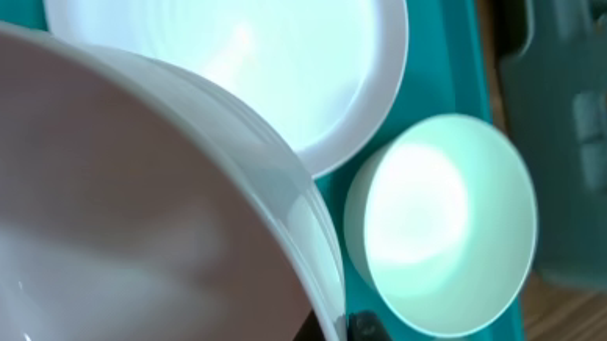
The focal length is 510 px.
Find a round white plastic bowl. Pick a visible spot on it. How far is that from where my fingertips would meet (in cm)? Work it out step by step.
Where the fingertips would meet: pixel (339, 331), depth ≈ 9.5 cm
Round white plastic bowl: pixel (441, 205), depth ≈ 33.2 cm
Forward = object depth − fingertip depth = 33.2 − 9.5 = 23.7 cm
Right of the fingertips ≈ 6.5 cm
Down from the fingertips ≈ 0.1 cm
Straight-line distance = √(forward² + right² + down²) = √(23.7² + 6.5² + 0.1²) = 24.6 cm
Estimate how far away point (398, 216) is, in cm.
31.7
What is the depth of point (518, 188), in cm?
32.0
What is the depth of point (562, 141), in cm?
33.7
